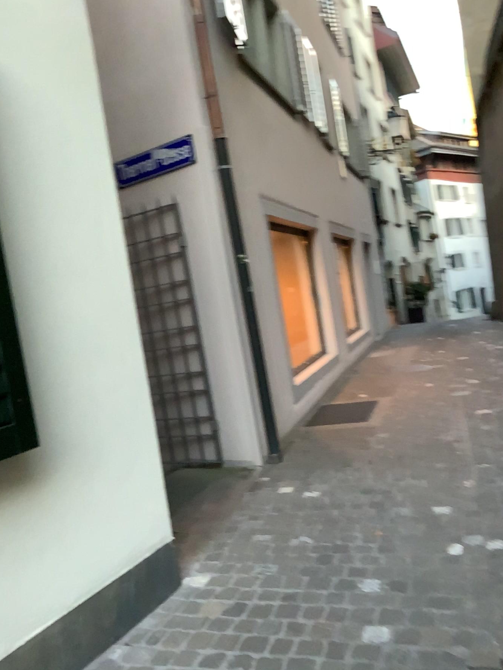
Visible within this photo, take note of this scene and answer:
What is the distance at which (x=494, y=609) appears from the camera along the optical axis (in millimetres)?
2373

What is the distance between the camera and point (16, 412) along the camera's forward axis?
6.67 feet

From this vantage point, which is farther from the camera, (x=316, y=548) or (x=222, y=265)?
(x=222, y=265)

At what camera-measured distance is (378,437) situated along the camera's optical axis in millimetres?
4909

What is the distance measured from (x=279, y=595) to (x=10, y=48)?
2.48 m

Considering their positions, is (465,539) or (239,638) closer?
(239,638)

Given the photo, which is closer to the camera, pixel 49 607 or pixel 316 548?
pixel 49 607

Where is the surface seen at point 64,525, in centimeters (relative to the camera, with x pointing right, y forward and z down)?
(-71, 229, 72)

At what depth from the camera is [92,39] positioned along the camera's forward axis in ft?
9.19

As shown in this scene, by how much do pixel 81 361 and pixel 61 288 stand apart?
1.00 feet

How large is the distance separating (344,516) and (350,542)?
1.10ft

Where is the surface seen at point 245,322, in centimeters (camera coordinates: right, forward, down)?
(-5, 461, -10)

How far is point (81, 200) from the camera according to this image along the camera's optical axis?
256 centimetres

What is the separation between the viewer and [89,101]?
2.65 m

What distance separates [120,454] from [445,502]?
191 centimetres

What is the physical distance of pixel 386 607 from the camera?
8.10 feet

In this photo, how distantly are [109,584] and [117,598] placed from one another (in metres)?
0.08

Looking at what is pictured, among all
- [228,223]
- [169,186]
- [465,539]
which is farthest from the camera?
[169,186]

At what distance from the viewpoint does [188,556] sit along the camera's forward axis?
10.4ft

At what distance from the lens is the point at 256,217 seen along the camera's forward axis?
188 inches

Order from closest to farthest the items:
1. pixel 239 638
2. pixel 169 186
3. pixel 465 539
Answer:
pixel 239 638 < pixel 465 539 < pixel 169 186

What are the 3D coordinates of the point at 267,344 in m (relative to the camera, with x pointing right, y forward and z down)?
(0.13, 4.81, 0.08)

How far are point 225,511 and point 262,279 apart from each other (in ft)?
6.01
